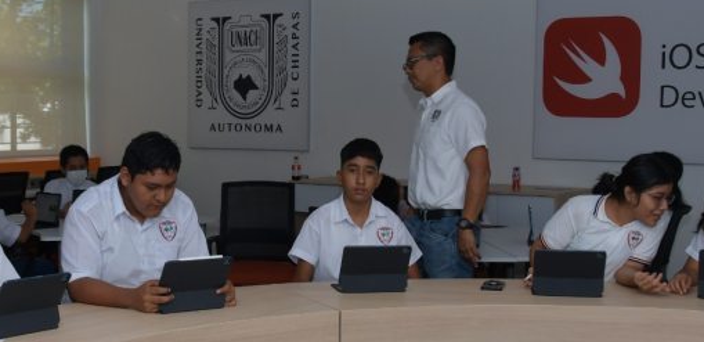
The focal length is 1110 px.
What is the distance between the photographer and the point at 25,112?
32.7 feet

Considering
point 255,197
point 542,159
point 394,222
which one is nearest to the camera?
point 394,222

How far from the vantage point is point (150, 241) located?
3715 millimetres

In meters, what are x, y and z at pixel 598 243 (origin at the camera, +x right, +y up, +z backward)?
(0.92, -0.27, -4.24)

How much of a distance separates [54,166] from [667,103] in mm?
5412

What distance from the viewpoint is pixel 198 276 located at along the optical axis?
3247 mm

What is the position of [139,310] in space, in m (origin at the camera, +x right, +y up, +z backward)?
(-0.63, -0.41, -3.25)

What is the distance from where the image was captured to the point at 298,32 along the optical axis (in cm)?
910

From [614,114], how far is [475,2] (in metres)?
1.33

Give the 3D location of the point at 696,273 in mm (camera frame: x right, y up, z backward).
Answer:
(1193, -357, -3960)

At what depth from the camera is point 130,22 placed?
1014cm

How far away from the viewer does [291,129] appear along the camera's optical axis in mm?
9227

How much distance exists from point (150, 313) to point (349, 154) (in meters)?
1.22

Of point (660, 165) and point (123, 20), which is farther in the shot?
point (123, 20)

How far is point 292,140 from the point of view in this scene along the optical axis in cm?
923

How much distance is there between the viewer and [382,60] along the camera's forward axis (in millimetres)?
8726

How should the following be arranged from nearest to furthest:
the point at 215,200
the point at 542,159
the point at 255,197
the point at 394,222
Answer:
the point at 394,222, the point at 255,197, the point at 542,159, the point at 215,200

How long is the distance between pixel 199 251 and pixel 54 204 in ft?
10.1

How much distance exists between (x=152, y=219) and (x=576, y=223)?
1.62 meters

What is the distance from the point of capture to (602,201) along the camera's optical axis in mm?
4274

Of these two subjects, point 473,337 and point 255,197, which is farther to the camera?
point 255,197

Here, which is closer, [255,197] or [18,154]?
[255,197]

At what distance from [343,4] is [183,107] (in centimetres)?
192
